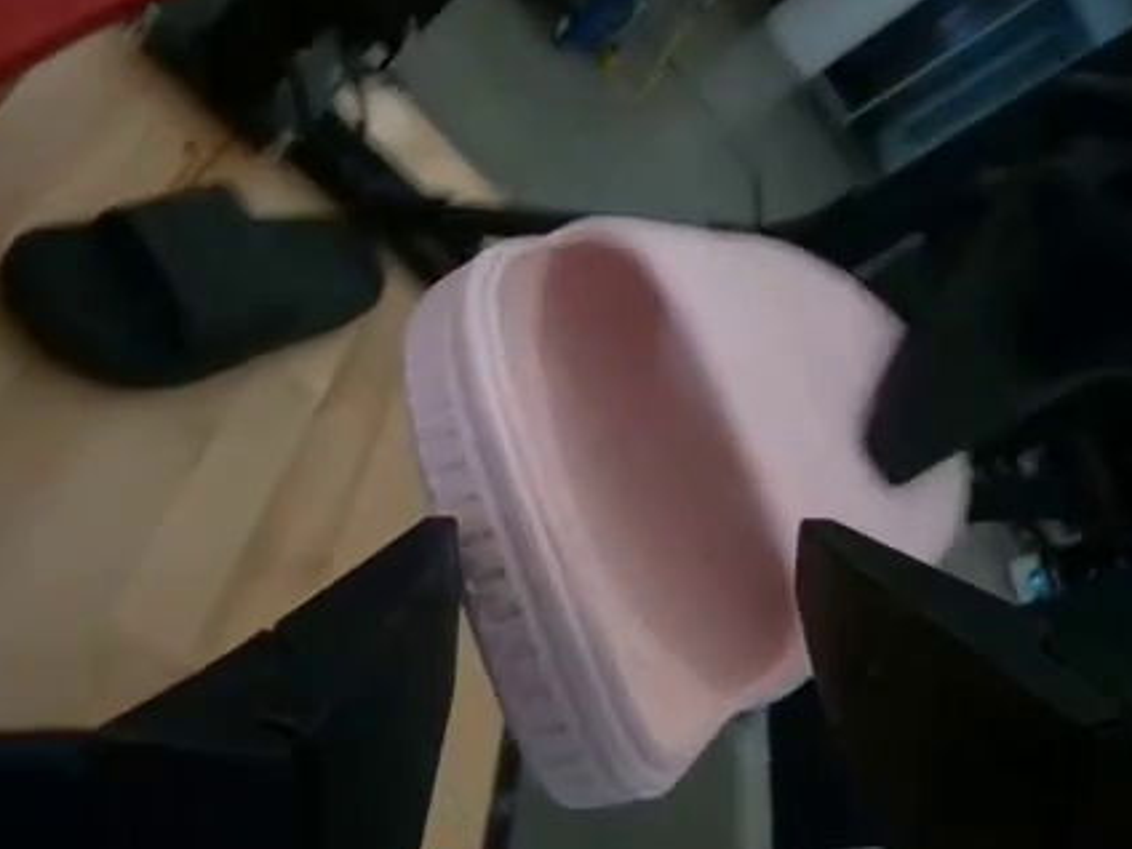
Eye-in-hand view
Operator: By the rule that equal-sized things look smaller with distance, which of two equal-sized objects at these positions would seem largest, the pale pink slide at (644,359) or the black slide at (158,292)?
Robot: the pale pink slide
Operator: If you flipped this picture across its horizontal axis, on which side of the black slide at (158,292) would the pale pink slide at (644,359) be: left or right?
Robot: right
Operator: Is the pale pink slide at (644,359) the wrong answer to 'which is more to the right in this image, the pale pink slide at (644,359) or the black slide at (158,292)?'
Robot: no
Operator: Would it be a mistake to say the black slide at (158,292) is farther from the camera than the pale pink slide at (644,359)?
Robot: no
